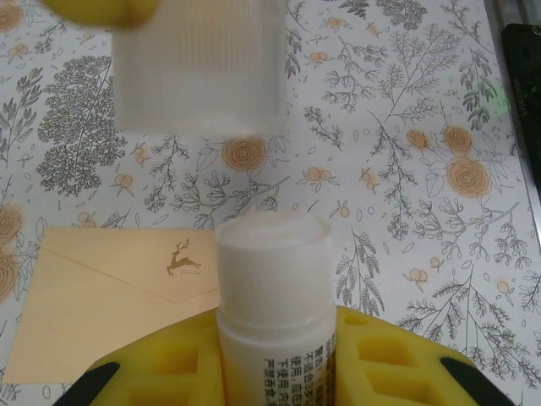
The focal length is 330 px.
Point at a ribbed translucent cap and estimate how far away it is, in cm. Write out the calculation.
Pixel: (275, 255)
Endpoints: (273, 212), (276, 327)
Span in the image = √((276 − 273)² + (327 − 212)²) = 115 px
Physical span ≈ 2.1 cm
Depth = focal length × physical span / span in the image = 330 × 2.1 / 115 = 6.0 cm
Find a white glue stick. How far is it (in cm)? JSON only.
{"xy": [276, 310], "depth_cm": 5.8}
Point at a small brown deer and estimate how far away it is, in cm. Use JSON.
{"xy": [175, 264], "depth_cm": 25.0}
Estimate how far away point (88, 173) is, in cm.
28.1
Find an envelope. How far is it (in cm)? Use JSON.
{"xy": [107, 287], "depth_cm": 24.2}
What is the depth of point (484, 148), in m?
0.307
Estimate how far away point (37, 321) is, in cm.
23.3
